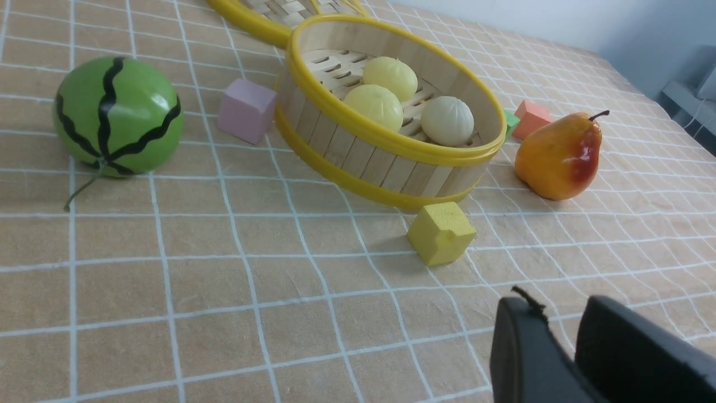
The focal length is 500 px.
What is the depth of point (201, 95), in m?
0.445
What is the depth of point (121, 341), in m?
0.268
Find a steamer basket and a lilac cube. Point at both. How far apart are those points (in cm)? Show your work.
Steamer basket: pixel (406, 172), depth: about 41.4 cm
Lilac cube: pixel (247, 107), depth: about 40.3 cm
Offset in the image plane: about 13.8 cm
Depth offset = 41.4 - 40.3 = 1.1 cm
Straight-line distance = sqrt(offset in the image plane^2 + depth offset^2) = sqrt(13.8^2 + 1.1^2) = 13.8 cm
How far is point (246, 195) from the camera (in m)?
0.380
